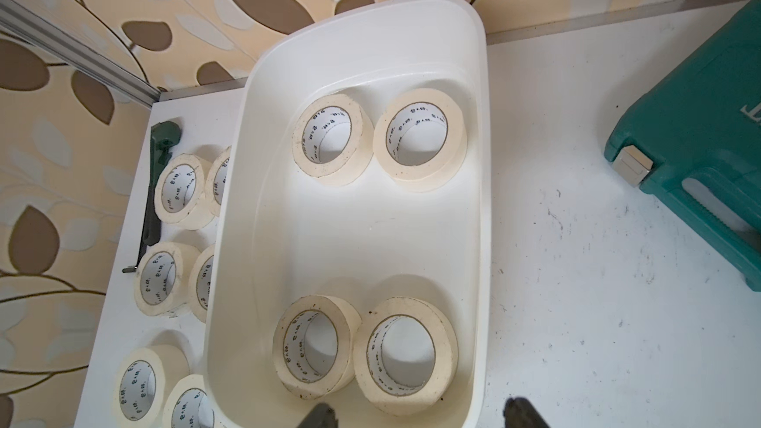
### lateral delta fingertips to the roll located at (x=334, y=122)
Give it in m. Return JSON. Count right as positive.
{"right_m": -0.123}

### How far forward must the end effector still travel before its fingertips draw even with the teal tool case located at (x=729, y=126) in m? Return JSON.
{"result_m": 0.214}

### Q: in the gripper's own frame, how should the end effector translate to align with the teal tool case in m? Return JSON. Positive means right and down.
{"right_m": 0.273, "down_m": -0.068}

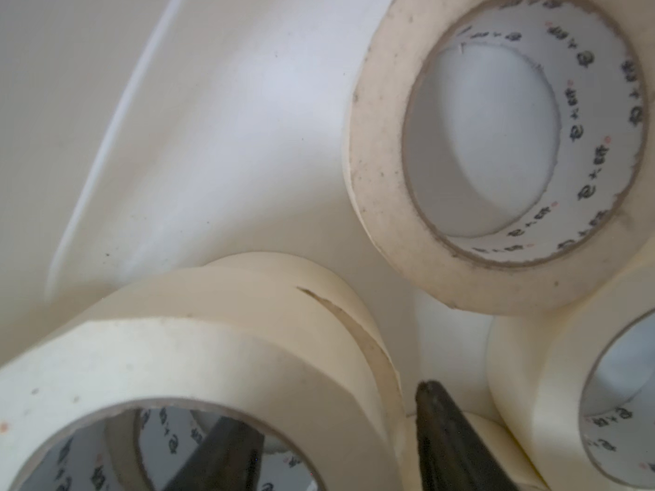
### lateral delta fingertips to the cream art tape roll located at (x=578, y=10)
Give it in m. Return JSON. Positive means right.
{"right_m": 0.080}

### How far forward must the end effector still travel before its fingertips draw even with the cream art tape roll located at (x=578, y=10) in m? Return JSON.
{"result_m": 0.061}

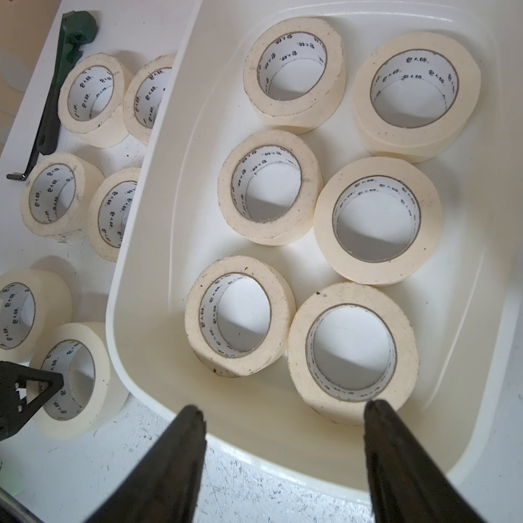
### lateral delta fingertips to the cream art tape roll located at (x=419, y=79)
Give it in m. Return JSON. Use signs: + is right.
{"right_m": 0.155}

### How far forward must the end effector still travel before its fingertips draw even with the cream art tape roll located at (x=419, y=79) in m? Return JSON.
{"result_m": 0.311}

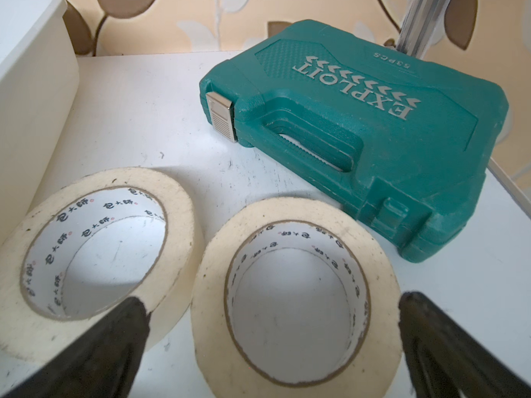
### lateral delta fingertips to the teal tool case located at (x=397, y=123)
Give it in m. Return JSON. Use signs: + is right.
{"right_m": 0.104}

### How far forward must the end effector still travel before its fingertips draw even with the roll located at (x=295, y=300) in m? Return JSON.
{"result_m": 0.055}

